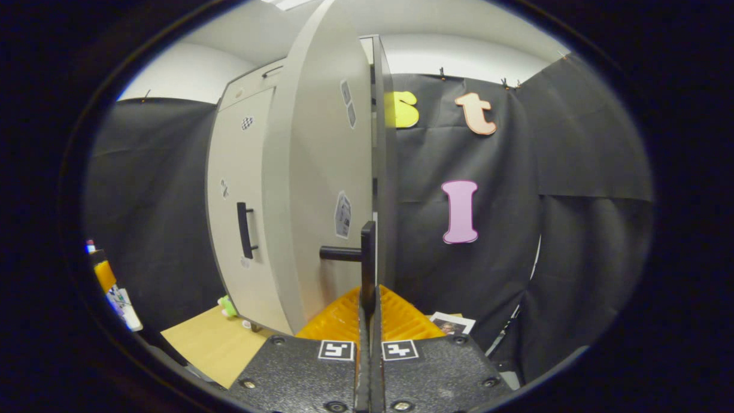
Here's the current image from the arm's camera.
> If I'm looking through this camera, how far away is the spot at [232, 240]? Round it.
42 centimeters
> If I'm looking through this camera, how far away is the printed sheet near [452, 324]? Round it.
52 centimeters
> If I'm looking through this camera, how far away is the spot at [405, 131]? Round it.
79 centimeters
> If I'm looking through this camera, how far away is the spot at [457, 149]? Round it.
75 centimeters
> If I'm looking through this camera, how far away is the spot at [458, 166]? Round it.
76 centimeters
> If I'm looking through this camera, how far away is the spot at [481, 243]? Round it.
76 centimeters
